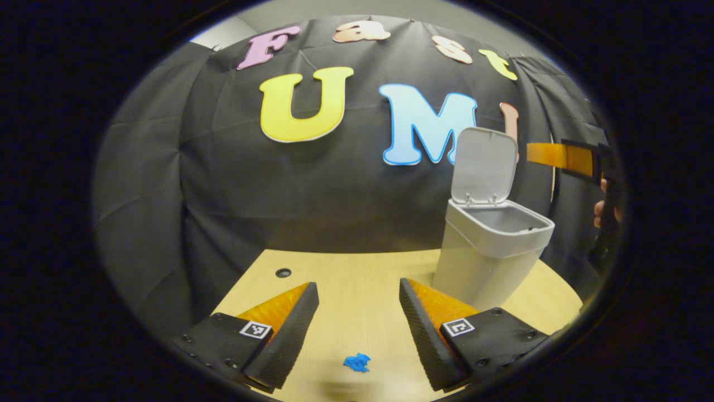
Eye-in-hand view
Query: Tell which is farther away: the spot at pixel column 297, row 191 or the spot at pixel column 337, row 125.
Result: The spot at pixel column 297, row 191 is further.
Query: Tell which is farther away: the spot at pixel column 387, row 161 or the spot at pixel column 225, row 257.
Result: The spot at pixel column 225, row 257 is further.
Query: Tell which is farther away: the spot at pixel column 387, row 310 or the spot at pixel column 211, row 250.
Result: The spot at pixel column 211, row 250 is further.
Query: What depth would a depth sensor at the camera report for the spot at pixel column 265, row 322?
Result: Around 69 mm.
